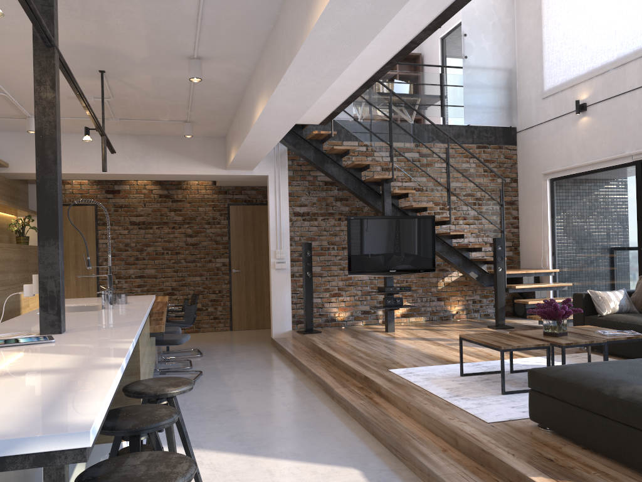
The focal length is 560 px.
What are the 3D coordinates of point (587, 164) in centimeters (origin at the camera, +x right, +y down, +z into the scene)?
(345, -110, 719)

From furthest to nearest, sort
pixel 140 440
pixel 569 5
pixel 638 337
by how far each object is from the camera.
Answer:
pixel 569 5
pixel 638 337
pixel 140 440

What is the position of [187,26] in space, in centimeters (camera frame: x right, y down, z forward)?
(-93, -155, 386)

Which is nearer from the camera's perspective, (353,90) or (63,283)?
(63,283)

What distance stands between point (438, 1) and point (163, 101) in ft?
10.5

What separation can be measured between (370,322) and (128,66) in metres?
4.86

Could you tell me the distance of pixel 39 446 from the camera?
1.16m

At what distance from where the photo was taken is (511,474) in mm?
2722

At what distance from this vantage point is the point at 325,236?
7900 millimetres

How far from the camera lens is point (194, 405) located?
4.74 m

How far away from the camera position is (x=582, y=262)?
7.48 metres

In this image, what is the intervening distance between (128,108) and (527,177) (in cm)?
580

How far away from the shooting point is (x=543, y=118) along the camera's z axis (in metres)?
8.09

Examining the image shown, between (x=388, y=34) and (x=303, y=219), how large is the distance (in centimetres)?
396

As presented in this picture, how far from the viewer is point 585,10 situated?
7.19 meters

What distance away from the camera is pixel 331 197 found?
26.0 feet

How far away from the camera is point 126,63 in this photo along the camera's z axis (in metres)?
4.56

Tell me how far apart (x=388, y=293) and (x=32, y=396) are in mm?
6016

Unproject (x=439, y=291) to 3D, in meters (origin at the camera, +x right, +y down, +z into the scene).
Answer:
(1.78, 0.63, 8.35)

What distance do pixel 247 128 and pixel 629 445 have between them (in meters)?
4.08

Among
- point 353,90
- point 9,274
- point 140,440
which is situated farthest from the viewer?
point 9,274

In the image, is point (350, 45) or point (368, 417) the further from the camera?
point (368, 417)

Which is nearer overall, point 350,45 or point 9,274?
point 350,45
